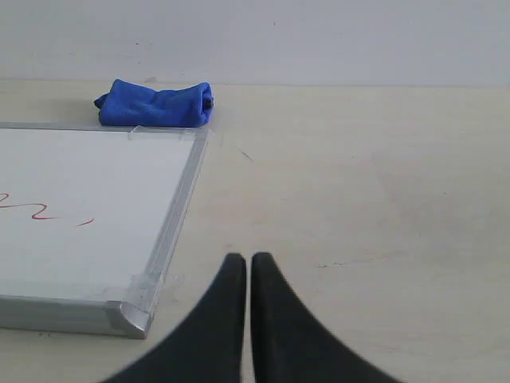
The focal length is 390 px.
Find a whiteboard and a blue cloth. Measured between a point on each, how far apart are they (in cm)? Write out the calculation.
Whiteboard: pixel (88, 216), depth: about 39.8 cm
Blue cloth: pixel (157, 104), depth: about 54.5 cm
Difference in the image plane: about 14.4 cm
Depth difference = 54.5 - 39.8 = 14.7 cm
Straight-line distance = sqrt(difference in the image plane^2 + depth difference^2) = sqrt(14.4^2 + 14.7^2) = 20.6 cm
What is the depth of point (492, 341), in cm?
28.6
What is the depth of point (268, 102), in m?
0.61
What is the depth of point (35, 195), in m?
0.43
